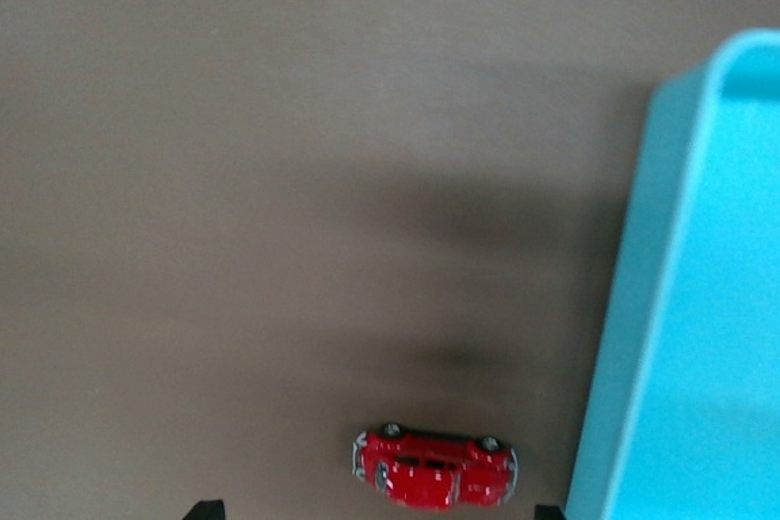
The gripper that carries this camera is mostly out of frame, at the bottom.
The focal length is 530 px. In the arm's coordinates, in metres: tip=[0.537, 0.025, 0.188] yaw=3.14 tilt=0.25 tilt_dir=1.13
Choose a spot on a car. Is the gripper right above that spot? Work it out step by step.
Car: at (429, 470)
Spot straight below the gripper: (431, 318)
Offset right in the picture: about 0.001 m
Offset up in the picture: about -0.095 m
Picture right, in the arm's axes = (cos(yaw), sin(yaw)) = (cos(3.14), sin(3.14)) = (-1.000, 0.002)
Picture up, in the arm's axes = (-sin(yaw), cos(yaw)) = (-0.002, -1.000)
Move = offset right * picture right + offset up * picture up = 0.001 * (-1.000, 0.002) + (-0.095) * (-0.002, -1.000) = (-0.001, 0.095) m
Goal = tip + move = (0.537, 0.025) + (-0.001, 0.095) = (0.536, 0.120) m
Distance to move = sqrt((-0.001)^2 + 0.095^2) = 0.095 m
Lined up (within 0.02 m)? 0.095 >= 0.02, so no
